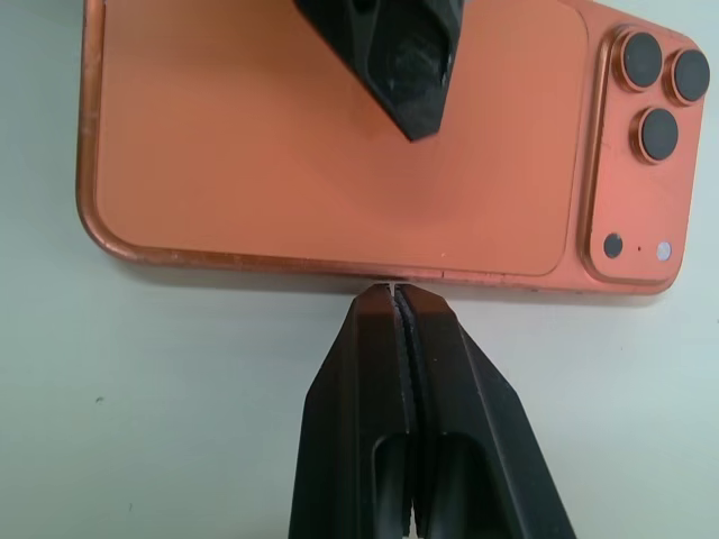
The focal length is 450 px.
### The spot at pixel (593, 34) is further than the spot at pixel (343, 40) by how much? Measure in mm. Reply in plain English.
With the spot at pixel (343, 40) set to zero depth, the spot at pixel (593, 34) sits at 46 millimetres.

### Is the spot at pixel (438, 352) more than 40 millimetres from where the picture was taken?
Yes.

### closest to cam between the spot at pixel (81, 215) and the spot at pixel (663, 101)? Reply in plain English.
Of the two, the spot at pixel (81, 215) and the spot at pixel (663, 101), the one nearest the camera is the spot at pixel (81, 215).

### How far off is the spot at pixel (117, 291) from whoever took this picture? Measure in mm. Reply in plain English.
In this image, the depth of the spot at pixel (117, 291) is roughly 93 millimetres.

